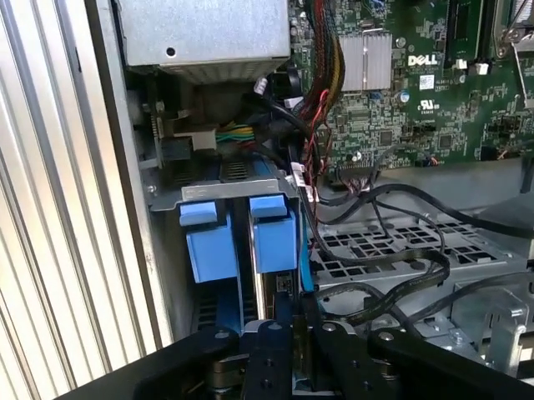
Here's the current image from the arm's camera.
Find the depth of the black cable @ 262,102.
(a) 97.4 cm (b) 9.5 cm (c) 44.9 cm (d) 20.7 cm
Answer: (d) 20.7 cm
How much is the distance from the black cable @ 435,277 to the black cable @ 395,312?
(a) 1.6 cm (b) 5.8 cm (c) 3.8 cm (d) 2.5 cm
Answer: (c) 3.8 cm
